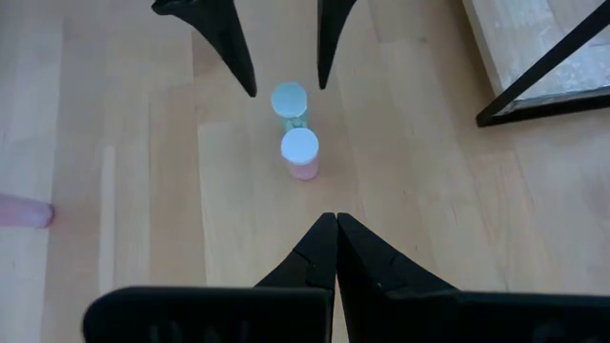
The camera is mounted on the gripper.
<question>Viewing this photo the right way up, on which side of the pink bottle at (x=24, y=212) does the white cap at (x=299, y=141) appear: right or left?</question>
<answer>Right</answer>
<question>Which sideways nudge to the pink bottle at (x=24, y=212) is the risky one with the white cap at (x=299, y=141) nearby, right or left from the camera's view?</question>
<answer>Right</answer>
